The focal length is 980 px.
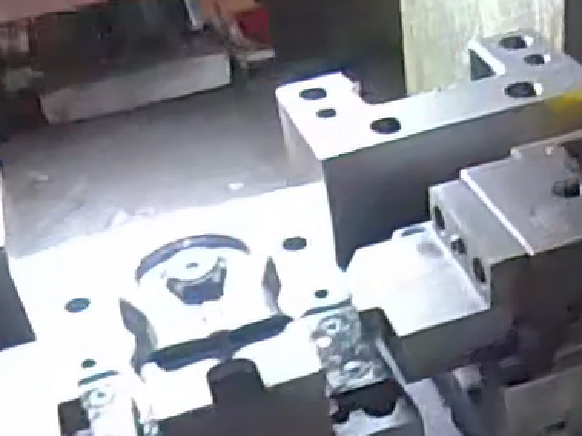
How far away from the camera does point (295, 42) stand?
2.090m

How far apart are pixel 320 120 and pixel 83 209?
32.93 inches

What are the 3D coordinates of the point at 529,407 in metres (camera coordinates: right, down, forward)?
(0.141, 0.112, 0.567)

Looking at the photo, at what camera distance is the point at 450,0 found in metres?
1.268

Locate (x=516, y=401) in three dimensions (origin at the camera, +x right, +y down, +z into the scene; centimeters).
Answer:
(13.3, 10.8, 56.7)

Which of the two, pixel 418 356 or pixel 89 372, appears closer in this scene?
pixel 418 356

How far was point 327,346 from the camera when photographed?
60.9 cm

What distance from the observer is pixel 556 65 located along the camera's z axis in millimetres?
798

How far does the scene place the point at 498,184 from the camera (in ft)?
1.959

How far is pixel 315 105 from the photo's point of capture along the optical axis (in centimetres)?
79.5

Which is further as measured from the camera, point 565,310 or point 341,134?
point 341,134

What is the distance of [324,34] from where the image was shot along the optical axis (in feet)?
6.574

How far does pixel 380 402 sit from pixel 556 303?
122 mm

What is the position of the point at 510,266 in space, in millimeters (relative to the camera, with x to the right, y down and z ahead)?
(125, 28, 550)

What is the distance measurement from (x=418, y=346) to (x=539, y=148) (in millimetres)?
165

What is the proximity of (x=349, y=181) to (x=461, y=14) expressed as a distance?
582mm

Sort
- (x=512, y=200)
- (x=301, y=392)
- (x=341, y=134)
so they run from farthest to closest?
(x=341, y=134), (x=512, y=200), (x=301, y=392)

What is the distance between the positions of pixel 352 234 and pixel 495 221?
0.678 ft

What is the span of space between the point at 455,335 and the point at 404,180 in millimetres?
224

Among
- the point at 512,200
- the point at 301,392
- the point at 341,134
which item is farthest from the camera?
the point at 341,134

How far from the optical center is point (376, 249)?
0.674m

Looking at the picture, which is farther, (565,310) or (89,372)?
(89,372)

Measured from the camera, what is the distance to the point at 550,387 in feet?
1.854
